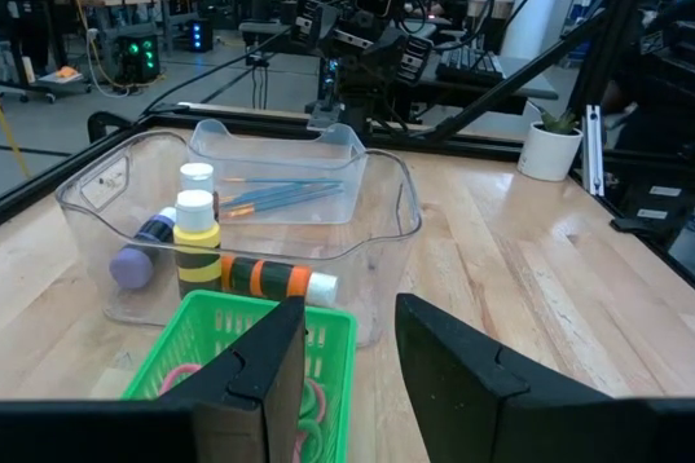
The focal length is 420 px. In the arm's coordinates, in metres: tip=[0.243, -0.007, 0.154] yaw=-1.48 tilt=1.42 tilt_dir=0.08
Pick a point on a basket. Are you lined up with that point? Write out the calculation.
Basket: pixel (216, 314)
Where the gripper would land if lowered straight down: below the image
Gap right in the image ≈ -0.062 m
Gap up in the image ≈ 0.133 m
Image right, in the arm's axes = (cos(yaw), sin(yaw)) = (cos(-1.48), sin(-1.48)) = (0.091, -0.996)
Image up, in the arm's axes = (-sin(yaw), cos(yaw)) = (0.996, 0.091)
Move = gap right × image right + gap up × image up = -0.062 × (0.091, -0.996) + 0.133 × (0.996, 0.091) = (0.127, 0.074) m
Target = tip + move = (0.243, -0.007) + (0.127, 0.074) = (0.370, 0.067) m
Distance to move = √(0.127² + 0.074²) = 0.147 m
Lined up (within 0.02 m)? 0.147 ≥ 0.02, so no
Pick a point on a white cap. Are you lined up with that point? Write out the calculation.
White cap: pixel (196, 212)
Where the gripper would land if lowered straight down: below the image
Gap right in the image ≈ -0.084 m
Gap up in the image ≈ 0.179 m
Image right, in the arm's axes = (cos(yaw), sin(yaw)) = (cos(-1.48), sin(-1.48)) = (0.091, -0.996)
Image up, in the arm's axes = (-sin(yaw), cos(yaw)) = (0.996, 0.091)
Move = gap right × image right + gap up × image up = -0.084 × (0.091, -0.996) + 0.179 × (0.996, 0.091) = (0.171, 0.100) m
Target = tip + move = (0.243, -0.007) + (0.171, 0.100) = (0.414, 0.093) m
Distance to move = √(0.171² + 0.100²) = 0.198 m
Lined up (within 0.02 m)? 0.198 ≥ 0.02, so no
